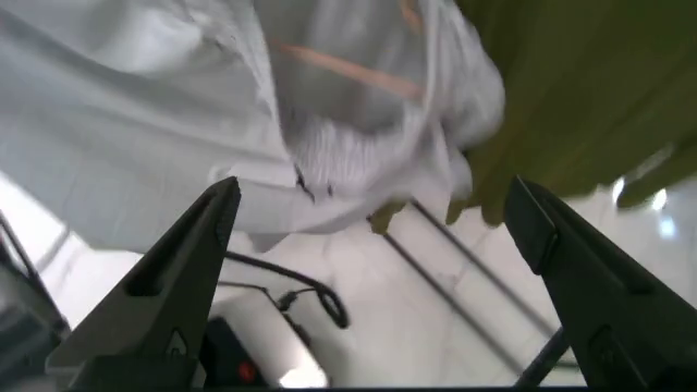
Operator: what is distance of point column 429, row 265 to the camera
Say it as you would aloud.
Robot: Forty-two inches
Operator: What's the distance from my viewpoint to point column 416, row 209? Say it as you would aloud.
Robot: Forty-five inches
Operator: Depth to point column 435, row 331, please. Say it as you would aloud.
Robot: Thirty-nine inches
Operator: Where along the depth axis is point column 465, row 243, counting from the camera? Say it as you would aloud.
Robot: Forty-three inches
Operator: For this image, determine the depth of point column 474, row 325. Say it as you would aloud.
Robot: Thirty-nine inches
